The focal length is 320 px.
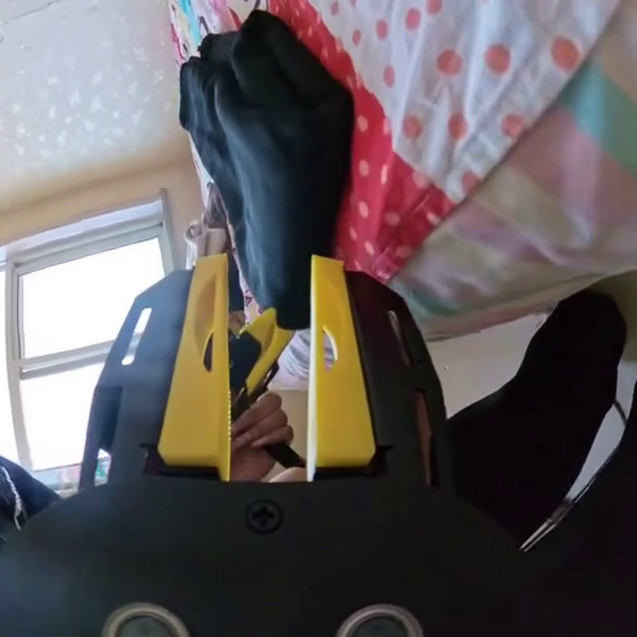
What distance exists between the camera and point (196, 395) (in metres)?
0.071

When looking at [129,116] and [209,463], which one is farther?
[129,116]

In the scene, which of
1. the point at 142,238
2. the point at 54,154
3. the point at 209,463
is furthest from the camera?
the point at 142,238

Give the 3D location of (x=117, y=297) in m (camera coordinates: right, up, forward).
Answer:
(-1.313, 0.108, 1.805)

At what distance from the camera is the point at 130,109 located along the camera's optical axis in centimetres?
131.2

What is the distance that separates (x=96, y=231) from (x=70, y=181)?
0.407 metres

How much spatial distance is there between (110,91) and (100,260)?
115.2 cm

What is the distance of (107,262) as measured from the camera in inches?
72.40

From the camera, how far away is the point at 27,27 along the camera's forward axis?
1.885 feet

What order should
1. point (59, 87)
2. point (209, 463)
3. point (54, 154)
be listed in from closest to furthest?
point (209, 463)
point (59, 87)
point (54, 154)

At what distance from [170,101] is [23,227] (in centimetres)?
138.5

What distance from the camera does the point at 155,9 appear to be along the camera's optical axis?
842 mm

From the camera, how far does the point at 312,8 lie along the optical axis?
143 mm

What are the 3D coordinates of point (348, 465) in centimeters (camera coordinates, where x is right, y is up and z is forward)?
(0.7, -3.2, 6.7)

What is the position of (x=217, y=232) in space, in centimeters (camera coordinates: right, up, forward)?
(-29.3, 24.7, 86.7)

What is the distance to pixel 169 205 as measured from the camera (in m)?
1.784

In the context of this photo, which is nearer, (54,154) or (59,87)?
(59,87)

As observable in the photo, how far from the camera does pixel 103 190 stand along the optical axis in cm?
170.6

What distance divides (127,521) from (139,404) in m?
0.030

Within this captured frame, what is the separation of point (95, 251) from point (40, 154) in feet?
2.551

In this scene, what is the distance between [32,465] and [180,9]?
8.258ft

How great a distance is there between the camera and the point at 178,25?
2.590 ft

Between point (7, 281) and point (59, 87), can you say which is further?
point (7, 281)
